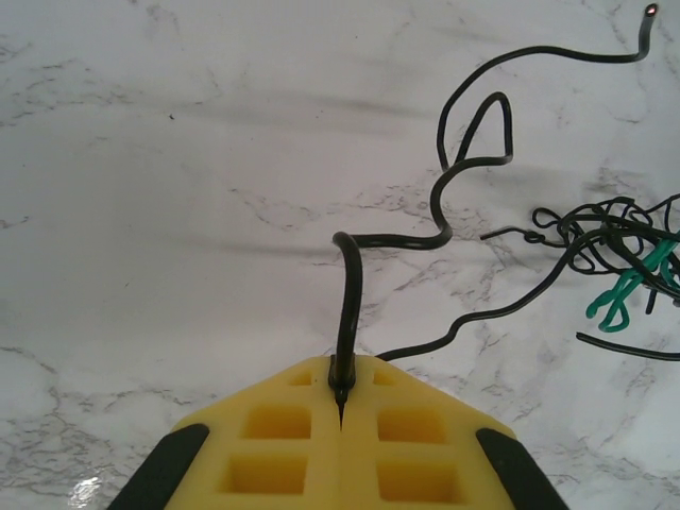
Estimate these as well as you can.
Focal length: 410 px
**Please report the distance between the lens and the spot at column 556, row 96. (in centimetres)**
21.7 cm

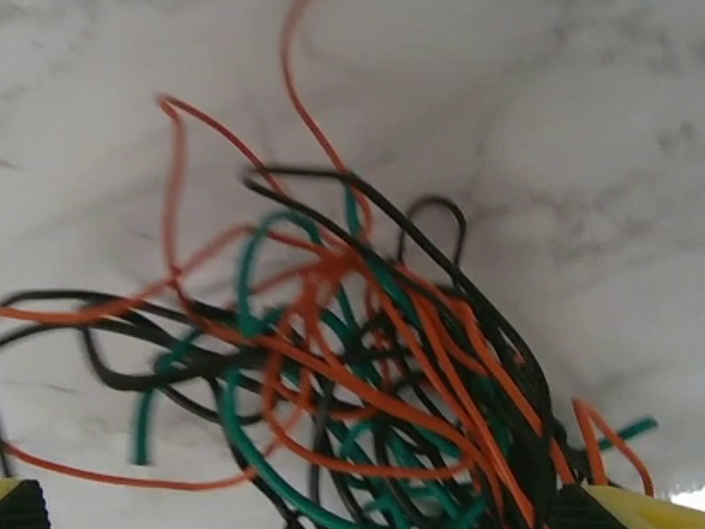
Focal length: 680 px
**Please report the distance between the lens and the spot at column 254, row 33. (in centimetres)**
18.0 cm

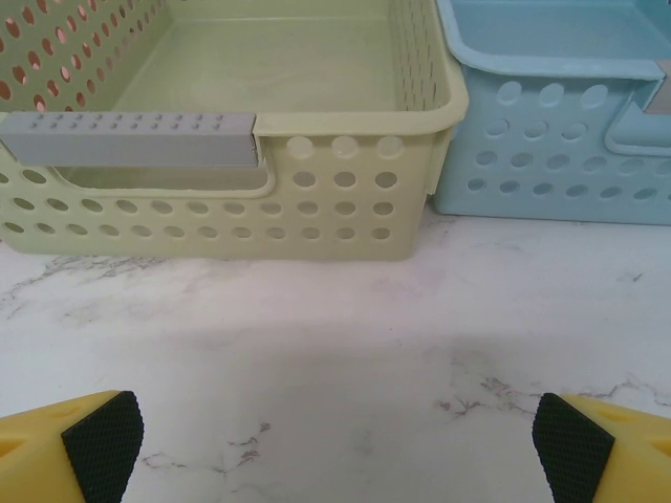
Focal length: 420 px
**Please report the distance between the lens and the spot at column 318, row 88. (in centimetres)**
28.6 cm

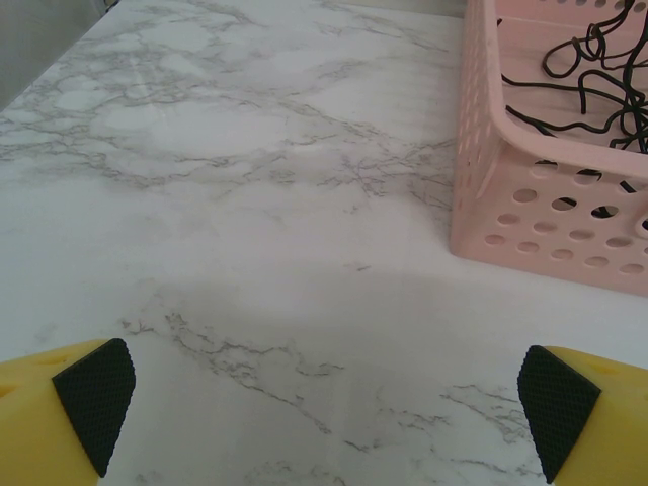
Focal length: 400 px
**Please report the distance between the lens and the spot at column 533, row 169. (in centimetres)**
13.5 cm

